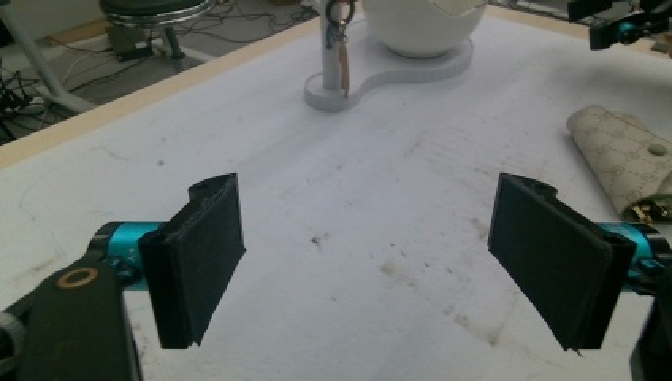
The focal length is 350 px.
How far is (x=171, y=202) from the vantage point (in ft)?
0.837

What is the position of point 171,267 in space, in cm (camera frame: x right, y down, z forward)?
(-3.2, 1.5, 6.7)

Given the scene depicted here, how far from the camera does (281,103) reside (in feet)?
1.145

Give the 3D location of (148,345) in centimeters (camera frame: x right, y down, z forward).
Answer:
(-10.1, 8.3, 18.3)

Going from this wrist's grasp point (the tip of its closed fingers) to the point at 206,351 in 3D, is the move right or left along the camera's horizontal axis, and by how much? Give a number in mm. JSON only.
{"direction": "left", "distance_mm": 78}

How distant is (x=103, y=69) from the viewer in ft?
5.697

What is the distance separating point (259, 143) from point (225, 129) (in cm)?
4.1

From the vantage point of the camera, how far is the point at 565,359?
17.8cm

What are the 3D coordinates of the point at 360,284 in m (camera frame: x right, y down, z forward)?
(0.015, 0.057, 0.208)

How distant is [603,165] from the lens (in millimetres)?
258

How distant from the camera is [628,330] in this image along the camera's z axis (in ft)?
0.619

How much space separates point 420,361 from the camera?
178 millimetres

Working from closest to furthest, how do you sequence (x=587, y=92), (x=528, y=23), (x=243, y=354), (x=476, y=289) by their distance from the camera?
(x=243, y=354)
(x=476, y=289)
(x=587, y=92)
(x=528, y=23)

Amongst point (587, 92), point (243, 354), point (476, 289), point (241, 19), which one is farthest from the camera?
point (241, 19)

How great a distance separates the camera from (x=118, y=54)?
69.87 inches

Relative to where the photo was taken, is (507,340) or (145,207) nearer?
(507,340)

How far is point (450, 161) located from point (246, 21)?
2.230 m

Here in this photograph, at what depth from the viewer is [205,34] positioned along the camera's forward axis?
2017 mm

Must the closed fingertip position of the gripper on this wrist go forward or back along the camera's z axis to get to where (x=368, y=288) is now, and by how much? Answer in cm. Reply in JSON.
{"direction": "forward", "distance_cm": 9.3}

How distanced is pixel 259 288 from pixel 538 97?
0.340 metres

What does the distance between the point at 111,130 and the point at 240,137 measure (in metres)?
0.123

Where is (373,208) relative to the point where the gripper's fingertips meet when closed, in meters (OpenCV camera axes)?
(0.017, 0.006, 0.137)

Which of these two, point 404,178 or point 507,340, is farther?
point 404,178

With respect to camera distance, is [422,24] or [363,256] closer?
[363,256]

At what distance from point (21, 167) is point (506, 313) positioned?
1.245 feet

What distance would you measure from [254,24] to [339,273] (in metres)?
2.251

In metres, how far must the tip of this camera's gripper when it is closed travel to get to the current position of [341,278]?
0.108
